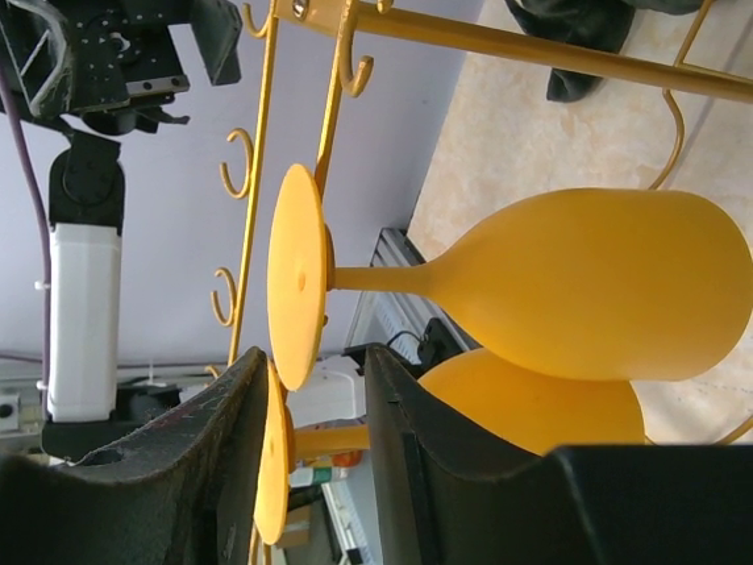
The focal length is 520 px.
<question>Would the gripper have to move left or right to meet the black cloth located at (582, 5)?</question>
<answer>right</answer>
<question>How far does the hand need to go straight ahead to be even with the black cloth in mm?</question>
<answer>347mm</answer>
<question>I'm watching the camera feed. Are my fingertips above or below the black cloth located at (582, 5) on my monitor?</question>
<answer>below</answer>
